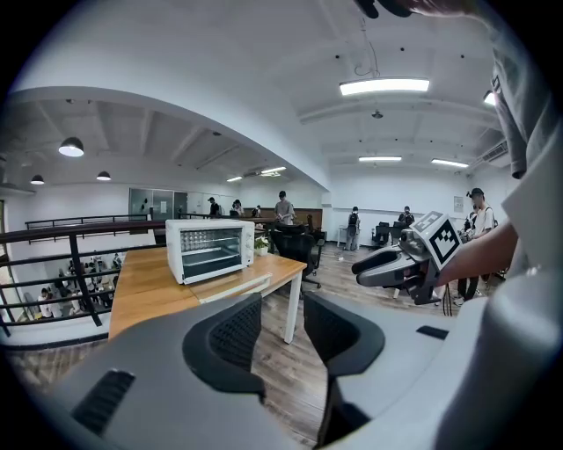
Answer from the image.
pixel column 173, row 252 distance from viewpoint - 0.5 m
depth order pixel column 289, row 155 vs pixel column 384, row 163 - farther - Pixel column 384, row 163
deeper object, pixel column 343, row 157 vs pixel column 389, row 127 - Pixel column 343, row 157
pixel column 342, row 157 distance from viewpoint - 4.3 m
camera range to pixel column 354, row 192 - 4.5 m
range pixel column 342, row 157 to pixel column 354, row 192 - 1.3 m
